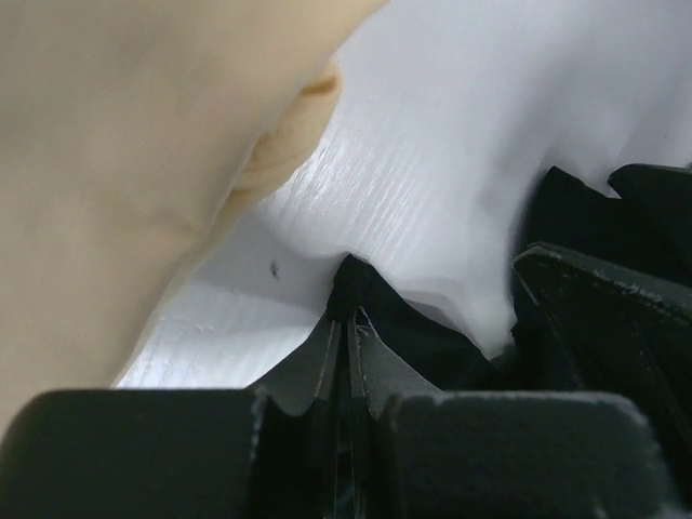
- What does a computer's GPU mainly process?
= Graphics and images
- which is nearer, point (x=91, y=238) or point (x=309, y=235)
= point (x=91, y=238)
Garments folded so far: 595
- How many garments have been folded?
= 595 garments
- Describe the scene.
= A close-up looks down past dark gripper fingers at a shiny whitish surface. Pale tan cloth covers the left side, while black fabric lies at the center and right.
- I want the depth gap: how far behind point (x=35, y=354) is point (x=461, y=254)? Report lengths in centimeters.
= 8.5
- I want to know how far the spot at (x=108, y=162) is from the camera. Report lengths in centimeters.
= 6.5
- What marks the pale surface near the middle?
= A small dark smudge
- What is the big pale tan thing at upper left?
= It is a piece of fabric, possibly a garment.
